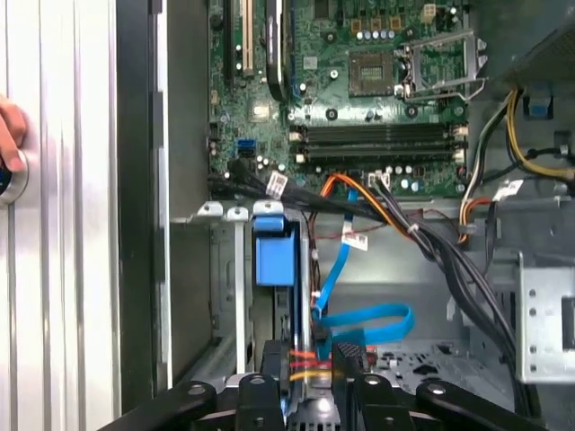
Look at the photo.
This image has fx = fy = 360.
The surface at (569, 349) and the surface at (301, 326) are 143 millimeters apart.
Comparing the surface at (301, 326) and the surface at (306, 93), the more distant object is the surface at (306, 93).
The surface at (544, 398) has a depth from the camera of 218 millimeters.
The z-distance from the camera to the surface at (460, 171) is 320 millimeters.
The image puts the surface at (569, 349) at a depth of 186 millimeters.
